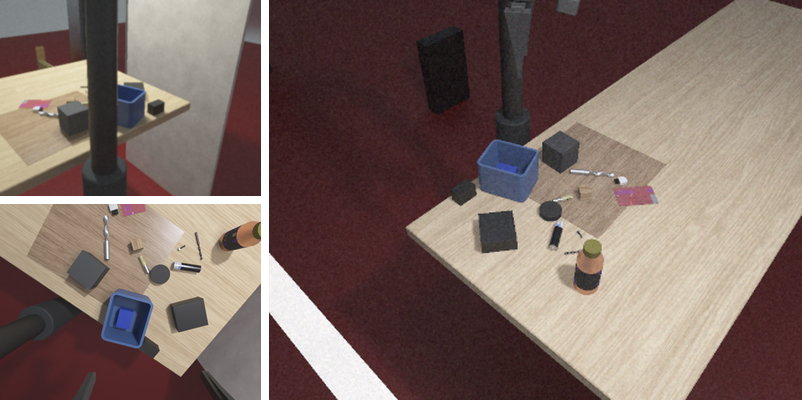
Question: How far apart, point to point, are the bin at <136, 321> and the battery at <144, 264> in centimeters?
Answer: 14.6 cm

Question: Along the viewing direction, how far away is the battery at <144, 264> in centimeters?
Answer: 37.2 cm

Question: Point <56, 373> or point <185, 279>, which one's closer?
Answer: point <185, 279>

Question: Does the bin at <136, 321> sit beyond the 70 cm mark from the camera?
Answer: nope

